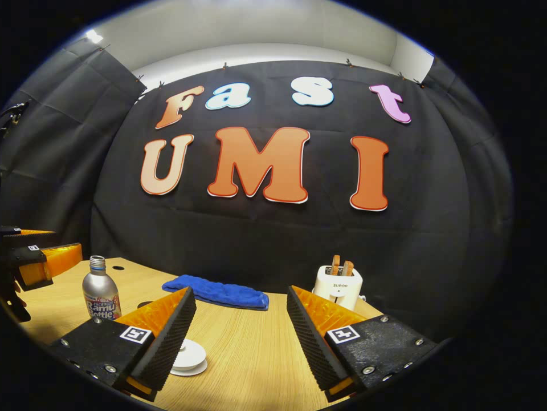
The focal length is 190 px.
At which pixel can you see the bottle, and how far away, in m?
(101, 296), 0.144 m

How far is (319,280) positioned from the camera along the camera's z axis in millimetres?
417

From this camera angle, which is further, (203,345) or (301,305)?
(203,345)

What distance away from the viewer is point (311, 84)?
68.3 cm

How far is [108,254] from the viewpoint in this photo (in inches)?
26.02

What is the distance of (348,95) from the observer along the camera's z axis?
63.4 cm

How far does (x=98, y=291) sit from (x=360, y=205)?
0.717 meters

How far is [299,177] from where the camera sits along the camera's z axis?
0.616 meters

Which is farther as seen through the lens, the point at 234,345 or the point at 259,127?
the point at 259,127

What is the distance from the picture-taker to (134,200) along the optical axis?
27.50 inches

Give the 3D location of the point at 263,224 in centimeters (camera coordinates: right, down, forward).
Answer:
(-3.4, 7.3, 63.0)

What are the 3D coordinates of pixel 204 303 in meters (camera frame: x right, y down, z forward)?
(-0.198, 0.344, 0.458)

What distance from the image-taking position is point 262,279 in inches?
24.62

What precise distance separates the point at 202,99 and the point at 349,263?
1052 millimetres

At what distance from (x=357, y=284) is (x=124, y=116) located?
1.595 m

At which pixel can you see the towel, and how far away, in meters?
(216,293), 0.504 meters

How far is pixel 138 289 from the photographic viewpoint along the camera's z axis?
40.8cm

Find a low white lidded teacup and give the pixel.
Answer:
[190,357]

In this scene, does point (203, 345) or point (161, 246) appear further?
point (161, 246)

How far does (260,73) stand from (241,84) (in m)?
0.137
